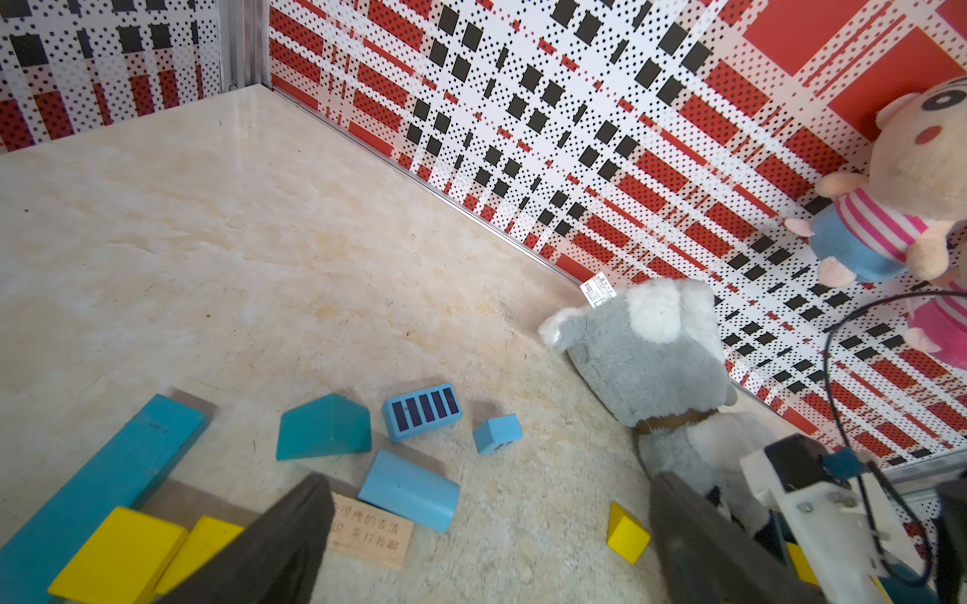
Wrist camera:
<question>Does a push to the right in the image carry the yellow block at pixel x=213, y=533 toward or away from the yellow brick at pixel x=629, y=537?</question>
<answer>toward</answer>
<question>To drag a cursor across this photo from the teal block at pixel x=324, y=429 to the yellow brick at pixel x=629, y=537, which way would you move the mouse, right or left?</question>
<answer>right</answer>
